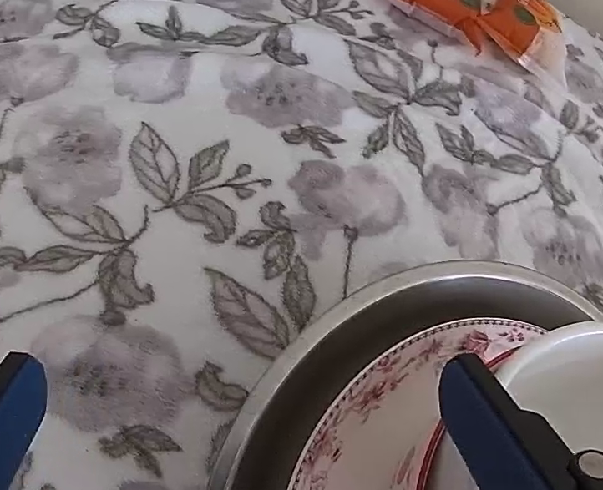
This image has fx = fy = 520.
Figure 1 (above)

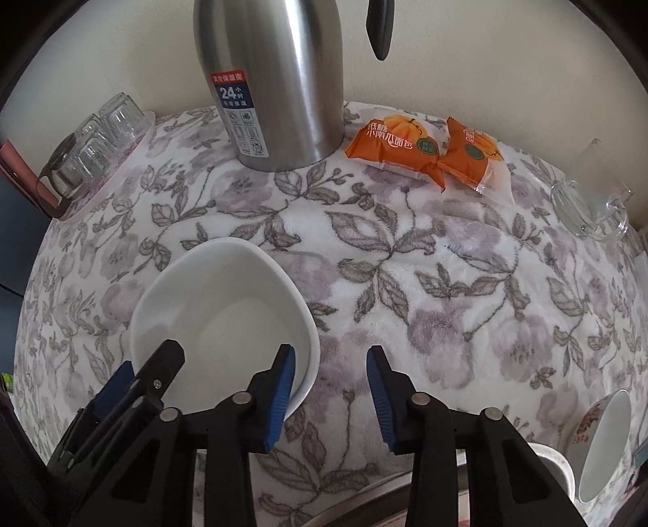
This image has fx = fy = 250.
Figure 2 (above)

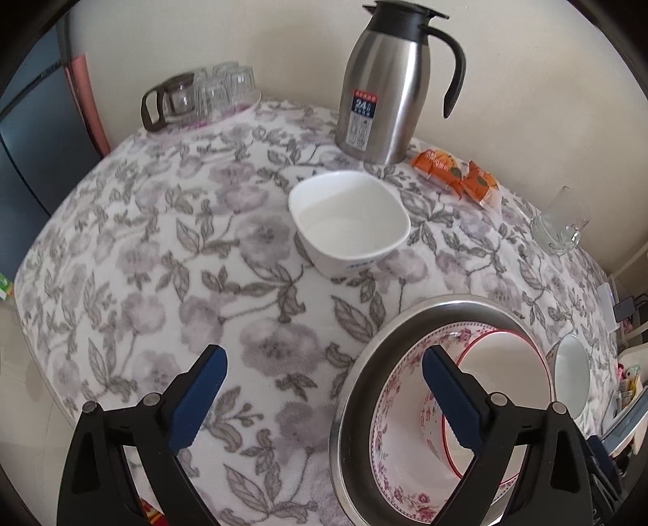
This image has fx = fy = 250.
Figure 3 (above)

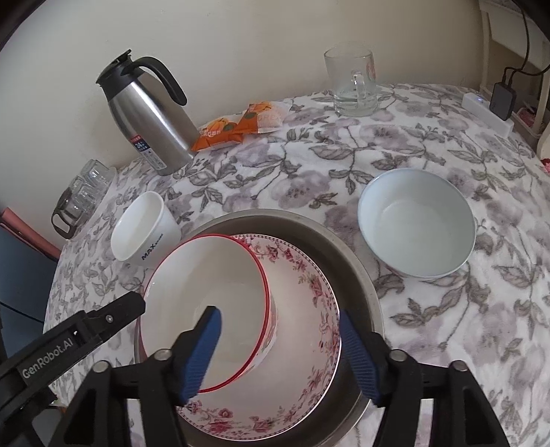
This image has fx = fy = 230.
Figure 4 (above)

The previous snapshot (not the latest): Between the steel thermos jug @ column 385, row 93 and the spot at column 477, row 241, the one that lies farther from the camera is the spot at column 477, row 241.
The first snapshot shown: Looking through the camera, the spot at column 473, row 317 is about 21.6 cm away.
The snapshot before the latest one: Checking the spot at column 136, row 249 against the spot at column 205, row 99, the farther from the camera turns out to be the spot at column 205, row 99.
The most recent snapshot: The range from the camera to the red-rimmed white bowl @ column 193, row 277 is 19.2 cm.
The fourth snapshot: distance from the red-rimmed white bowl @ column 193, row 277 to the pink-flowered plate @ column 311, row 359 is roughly 12.3 cm
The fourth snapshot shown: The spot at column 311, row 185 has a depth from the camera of 29.4 cm.
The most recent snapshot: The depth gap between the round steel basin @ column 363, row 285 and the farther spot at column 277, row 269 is 5.4 cm.
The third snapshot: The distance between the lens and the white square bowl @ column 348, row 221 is 29.7 cm.
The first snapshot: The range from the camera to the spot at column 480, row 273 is 22.0 cm.
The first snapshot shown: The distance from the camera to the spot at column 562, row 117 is 36.0 cm.
